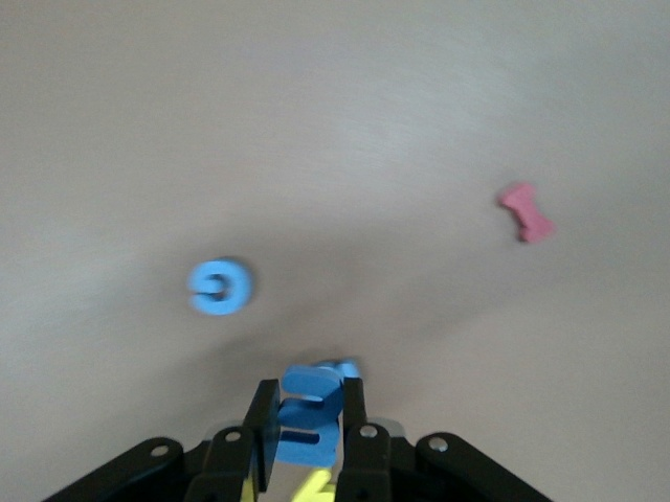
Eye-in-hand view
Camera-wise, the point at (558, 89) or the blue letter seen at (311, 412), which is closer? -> The blue letter seen at (311, 412) is the nearer one.
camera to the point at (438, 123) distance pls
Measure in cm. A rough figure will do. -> 21 cm from the camera.
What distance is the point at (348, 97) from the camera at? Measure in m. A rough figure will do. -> It's roughly 0.21 m from the lens.
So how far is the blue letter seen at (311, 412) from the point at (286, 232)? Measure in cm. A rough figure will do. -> Around 11 cm, point to point.
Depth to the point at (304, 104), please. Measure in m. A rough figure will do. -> Maybe 0.21 m.
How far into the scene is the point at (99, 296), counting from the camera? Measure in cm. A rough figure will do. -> Roughly 23 cm.
